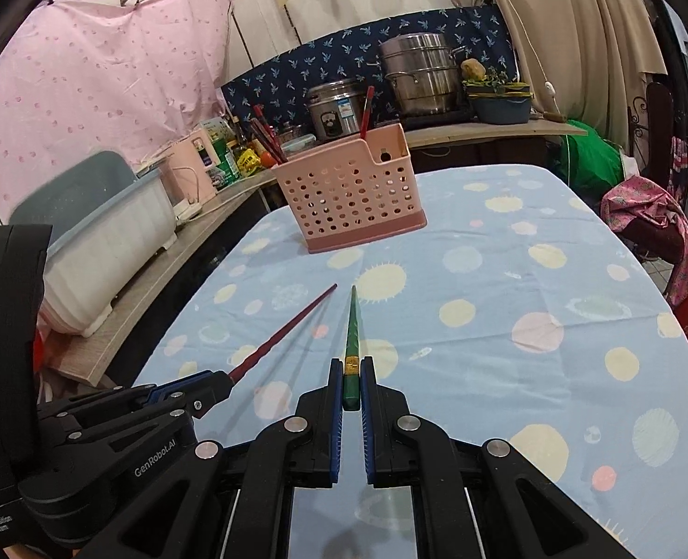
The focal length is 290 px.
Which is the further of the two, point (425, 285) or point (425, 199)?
point (425, 199)

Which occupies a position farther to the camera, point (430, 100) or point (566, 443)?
point (430, 100)

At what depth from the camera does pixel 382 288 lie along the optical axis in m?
0.321

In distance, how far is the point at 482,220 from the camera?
36.4 centimetres

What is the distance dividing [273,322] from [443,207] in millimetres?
307

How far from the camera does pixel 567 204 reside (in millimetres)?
332

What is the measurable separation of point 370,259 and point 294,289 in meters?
0.108

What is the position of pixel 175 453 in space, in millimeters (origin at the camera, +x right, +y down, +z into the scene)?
(-61, 61, 76)

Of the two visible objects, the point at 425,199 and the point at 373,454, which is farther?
the point at 425,199

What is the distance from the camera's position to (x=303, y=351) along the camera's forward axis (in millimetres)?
285

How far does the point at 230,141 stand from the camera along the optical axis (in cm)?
128.4

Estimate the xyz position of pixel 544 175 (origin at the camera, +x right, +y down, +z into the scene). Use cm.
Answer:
(38.9, -21.2, 43.8)

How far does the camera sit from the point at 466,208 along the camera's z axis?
1.322ft

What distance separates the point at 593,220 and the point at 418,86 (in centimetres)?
79.9

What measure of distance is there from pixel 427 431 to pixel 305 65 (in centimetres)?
150.7

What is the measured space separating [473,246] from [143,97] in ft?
3.932

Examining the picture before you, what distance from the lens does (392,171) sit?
1.172 ft

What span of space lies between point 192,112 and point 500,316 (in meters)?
1.444

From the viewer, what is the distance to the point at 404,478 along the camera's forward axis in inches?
2.34

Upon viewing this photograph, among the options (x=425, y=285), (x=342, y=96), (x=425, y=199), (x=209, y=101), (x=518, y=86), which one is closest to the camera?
(x=425, y=285)

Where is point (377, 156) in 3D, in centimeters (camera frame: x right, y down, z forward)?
(4.8, -18.3, 40.1)

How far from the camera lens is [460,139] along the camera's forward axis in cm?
72.2

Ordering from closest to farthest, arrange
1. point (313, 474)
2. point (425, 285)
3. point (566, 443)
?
1. point (313, 474)
2. point (566, 443)
3. point (425, 285)
